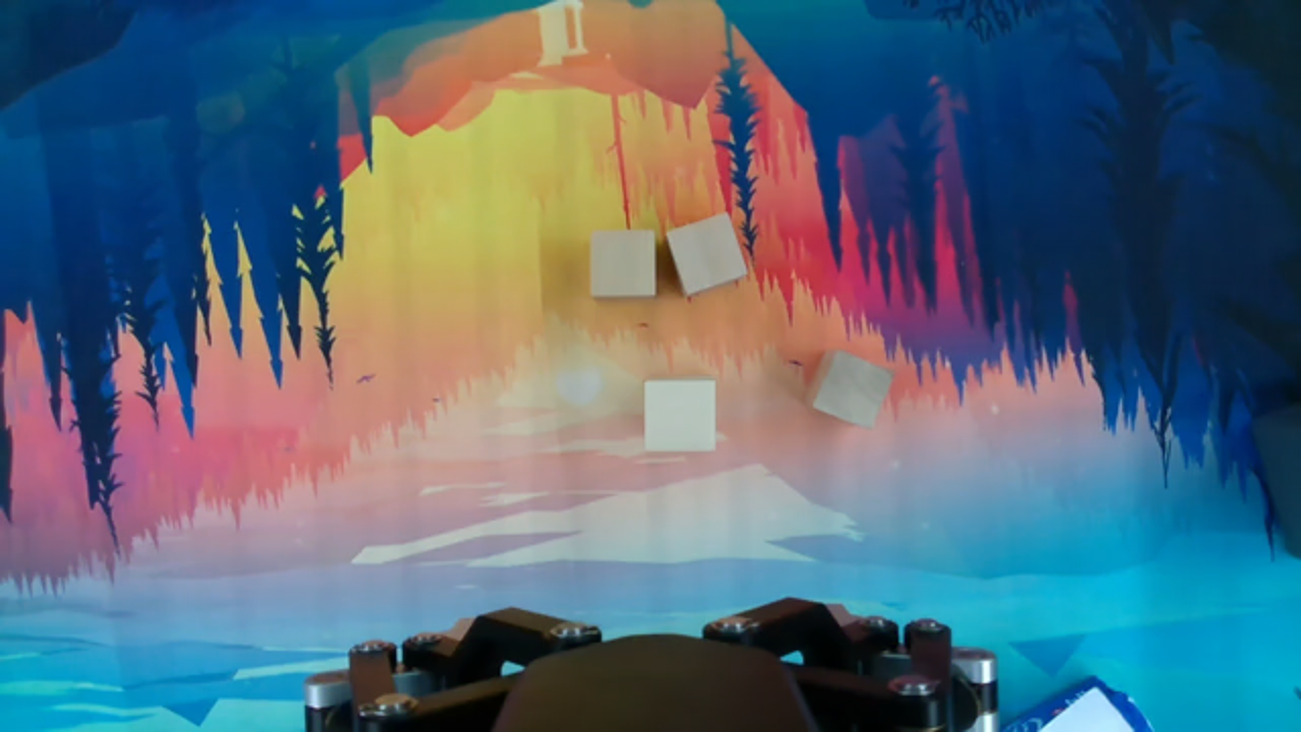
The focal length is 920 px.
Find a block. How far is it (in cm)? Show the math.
Pixel: (702, 242)
Endpoints: (696, 221), (717, 285)
Apparent size = √((717 − 696)² + (285 − 221)²) = 67 px
Real size ≈ 3.1 cm
Distance = focal length × real size ÷ apparent size = 920 × 3.1 ÷ 67 = 42.6 cm
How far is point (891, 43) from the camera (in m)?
0.45
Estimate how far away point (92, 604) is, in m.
0.45
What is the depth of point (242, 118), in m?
0.44
